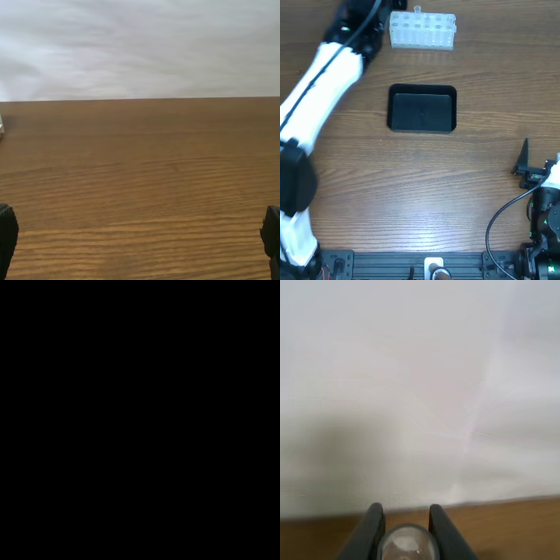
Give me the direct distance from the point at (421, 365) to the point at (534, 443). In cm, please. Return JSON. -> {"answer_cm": 21.6}
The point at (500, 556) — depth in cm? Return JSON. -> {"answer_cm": 39.6}
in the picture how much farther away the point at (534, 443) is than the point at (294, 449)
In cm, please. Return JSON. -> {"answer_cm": 7.0}
